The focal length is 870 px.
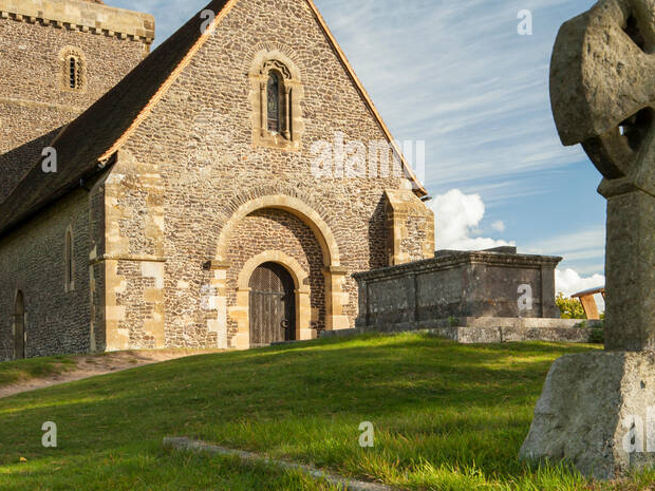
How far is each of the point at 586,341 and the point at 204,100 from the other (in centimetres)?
1185

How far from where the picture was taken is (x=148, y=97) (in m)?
21.8

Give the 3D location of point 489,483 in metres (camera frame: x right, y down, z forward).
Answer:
(0.85, 1.24, 4.56)

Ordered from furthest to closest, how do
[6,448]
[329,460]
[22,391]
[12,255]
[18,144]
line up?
1. [18,144]
2. [12,255]
3. [22,391]
4. [6,448]
5. [329,460]

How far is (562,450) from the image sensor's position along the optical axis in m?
5.17

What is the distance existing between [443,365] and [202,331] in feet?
36.0

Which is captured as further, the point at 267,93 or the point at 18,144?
the point at 18,144

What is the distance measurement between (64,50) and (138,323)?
58.0 feet

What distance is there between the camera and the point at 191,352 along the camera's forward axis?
20.8 metres

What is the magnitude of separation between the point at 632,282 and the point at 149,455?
3904 millimetres

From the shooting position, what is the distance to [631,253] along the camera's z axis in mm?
5612

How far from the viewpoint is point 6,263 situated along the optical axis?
2784cm

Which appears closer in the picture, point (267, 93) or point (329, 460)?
point (329, 460)

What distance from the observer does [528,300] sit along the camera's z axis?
597 inches

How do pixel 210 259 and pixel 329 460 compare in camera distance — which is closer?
pixel 329 460

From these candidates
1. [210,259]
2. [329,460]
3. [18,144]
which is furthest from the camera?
[18,144]

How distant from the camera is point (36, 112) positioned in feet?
111

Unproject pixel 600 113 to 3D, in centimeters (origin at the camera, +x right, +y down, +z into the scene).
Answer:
(174, -84, 545)

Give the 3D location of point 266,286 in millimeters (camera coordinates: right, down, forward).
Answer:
(-1588, 1078, 23179)

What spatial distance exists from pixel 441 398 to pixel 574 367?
14.9ft

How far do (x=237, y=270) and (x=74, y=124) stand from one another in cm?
1174

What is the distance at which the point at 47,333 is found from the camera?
24.0 metres

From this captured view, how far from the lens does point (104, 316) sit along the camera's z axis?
788 inches
